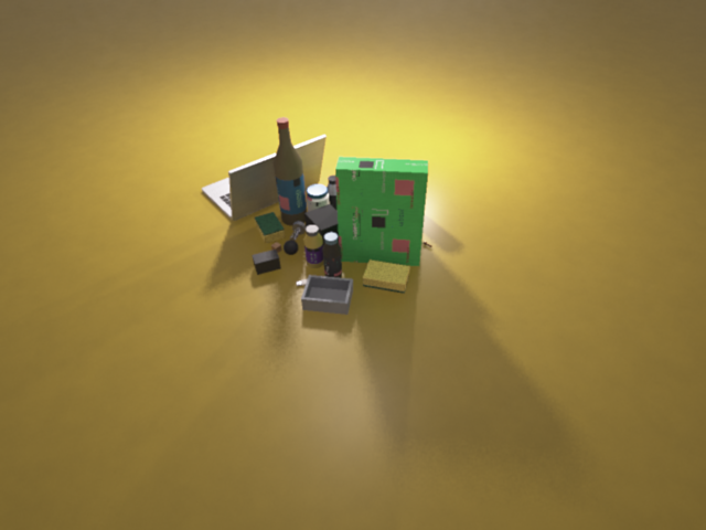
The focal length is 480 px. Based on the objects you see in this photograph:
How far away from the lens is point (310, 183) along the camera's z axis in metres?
1.50

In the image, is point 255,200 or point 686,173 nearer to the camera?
point 255,200

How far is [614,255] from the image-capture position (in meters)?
1.25

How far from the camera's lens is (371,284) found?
117.0 cm

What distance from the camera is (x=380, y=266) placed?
1.19 meters

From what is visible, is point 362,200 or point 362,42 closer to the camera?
point 362,200

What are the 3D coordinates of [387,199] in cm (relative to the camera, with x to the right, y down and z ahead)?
(8.0, -15.1, 110.7)

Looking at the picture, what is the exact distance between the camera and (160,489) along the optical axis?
0.83 meters

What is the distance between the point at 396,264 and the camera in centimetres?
119.4

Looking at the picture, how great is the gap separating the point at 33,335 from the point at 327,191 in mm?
777

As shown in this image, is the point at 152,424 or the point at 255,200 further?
the point at 255,200

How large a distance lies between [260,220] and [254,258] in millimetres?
168

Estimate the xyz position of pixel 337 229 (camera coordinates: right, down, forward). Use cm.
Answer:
(-4.2, -9.3, 125.2)

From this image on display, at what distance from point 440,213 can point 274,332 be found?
2.018 ft

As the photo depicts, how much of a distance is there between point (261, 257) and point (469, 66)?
5.170ft

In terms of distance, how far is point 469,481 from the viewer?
0.83 metres

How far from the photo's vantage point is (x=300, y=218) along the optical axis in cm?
136.0
